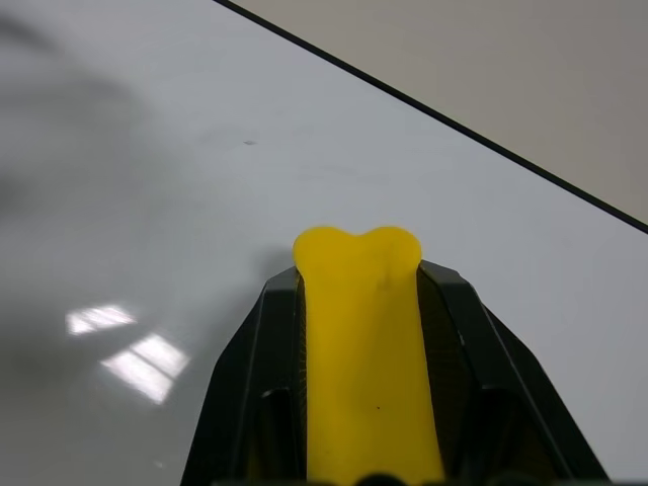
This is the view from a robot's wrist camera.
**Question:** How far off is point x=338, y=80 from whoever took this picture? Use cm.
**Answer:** 18

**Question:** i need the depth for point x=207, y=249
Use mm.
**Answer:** 130

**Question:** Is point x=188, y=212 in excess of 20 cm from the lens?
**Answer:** Nope.

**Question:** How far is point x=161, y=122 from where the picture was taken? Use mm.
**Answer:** 148

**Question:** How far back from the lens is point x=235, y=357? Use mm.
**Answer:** 66

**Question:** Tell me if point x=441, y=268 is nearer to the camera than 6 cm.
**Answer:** Nope.

